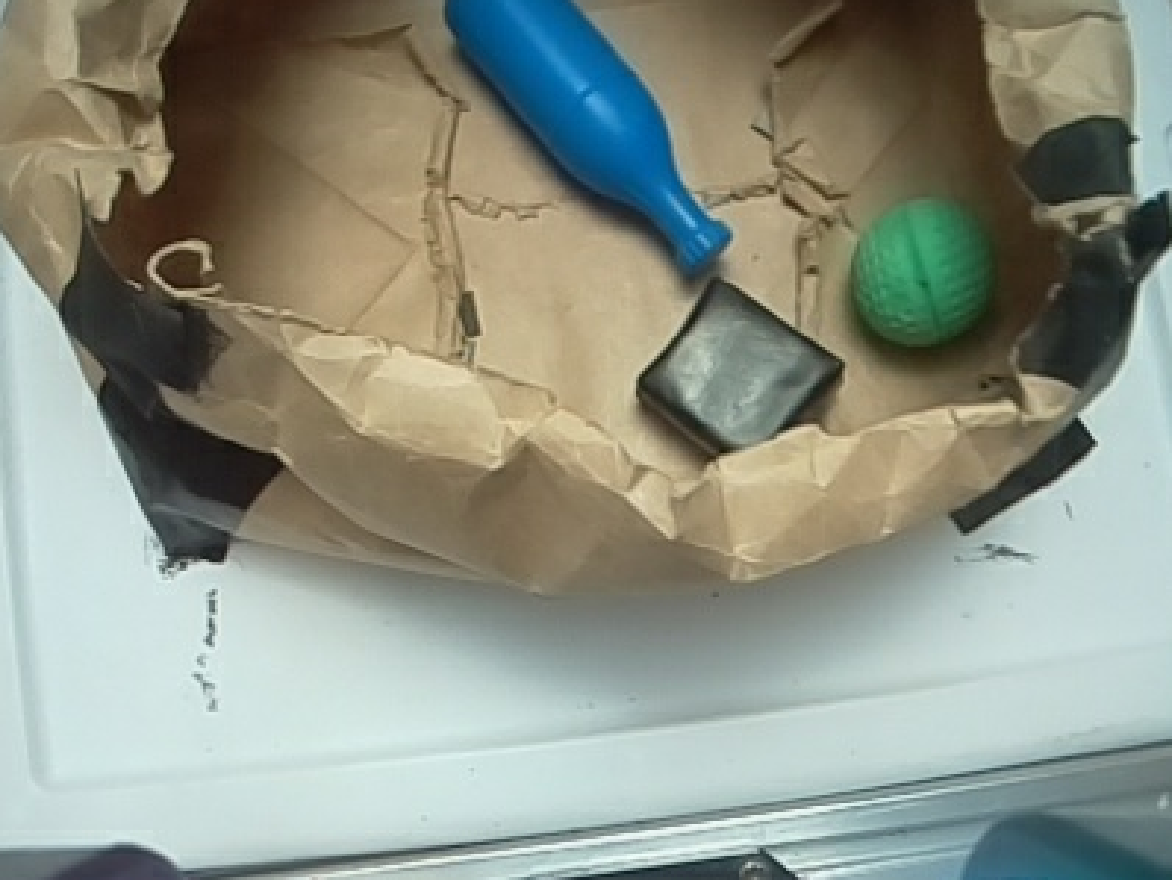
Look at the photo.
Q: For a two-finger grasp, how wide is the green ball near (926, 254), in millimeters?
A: 39
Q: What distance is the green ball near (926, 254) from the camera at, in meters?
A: 0.265
